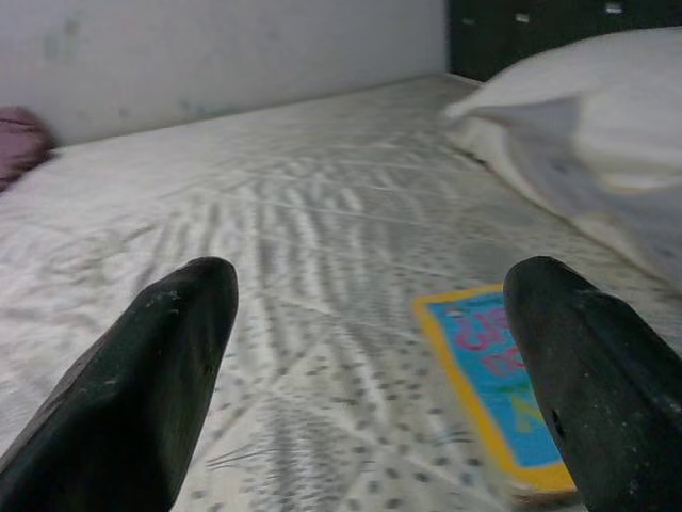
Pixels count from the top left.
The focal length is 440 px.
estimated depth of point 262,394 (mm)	324
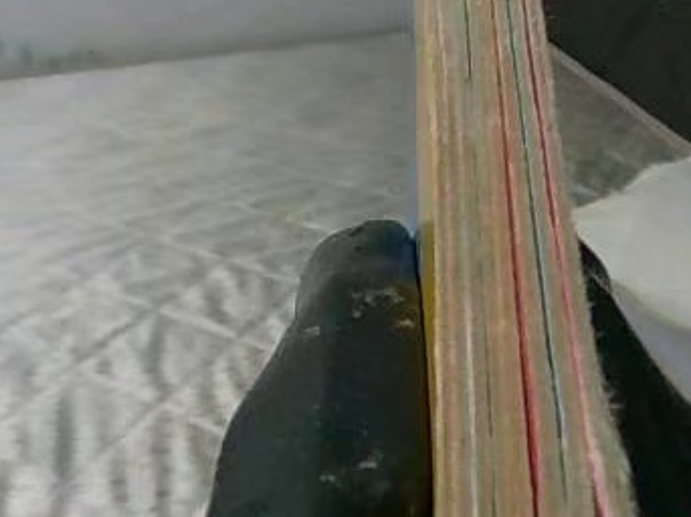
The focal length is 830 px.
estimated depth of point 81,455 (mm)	600
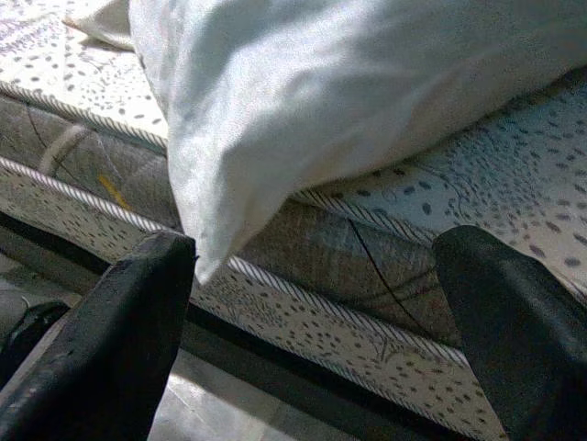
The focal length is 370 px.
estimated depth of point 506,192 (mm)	231
